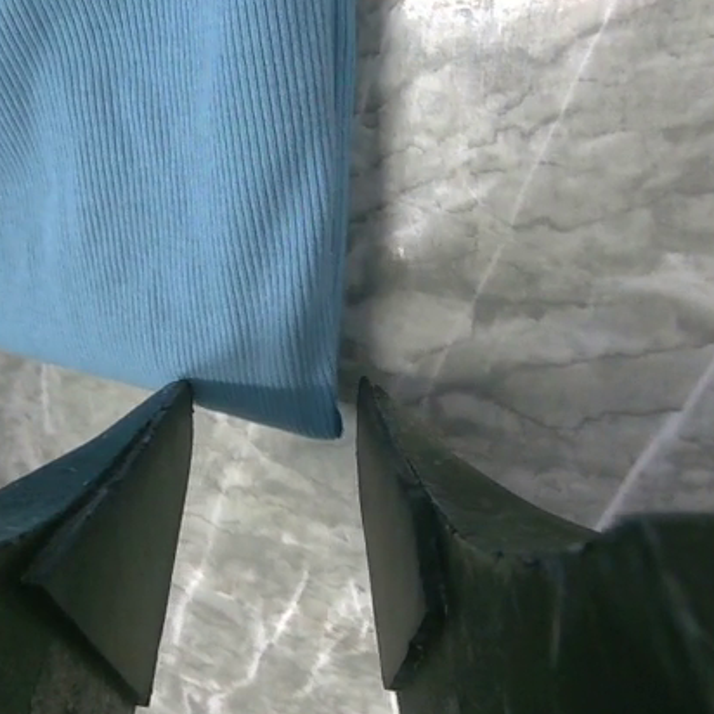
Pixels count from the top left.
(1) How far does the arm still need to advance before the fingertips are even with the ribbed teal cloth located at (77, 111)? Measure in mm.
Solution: Approx. 41 mm.
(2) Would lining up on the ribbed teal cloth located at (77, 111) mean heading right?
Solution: no
